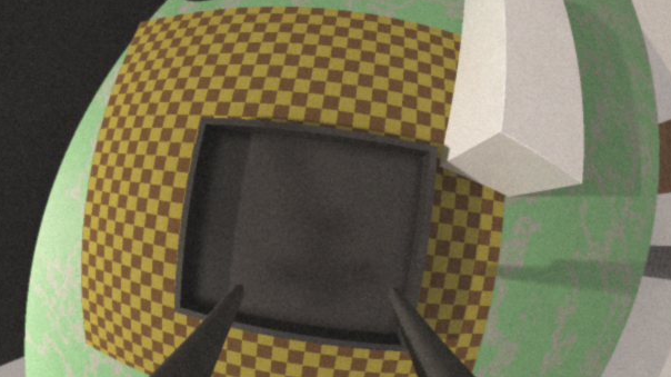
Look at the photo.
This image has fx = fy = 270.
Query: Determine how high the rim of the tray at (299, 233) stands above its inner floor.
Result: 0.5in
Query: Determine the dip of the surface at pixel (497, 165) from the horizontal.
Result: 90 degrees
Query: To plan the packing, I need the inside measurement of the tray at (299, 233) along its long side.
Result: 5.4in
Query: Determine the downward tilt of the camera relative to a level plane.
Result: 82 degrees
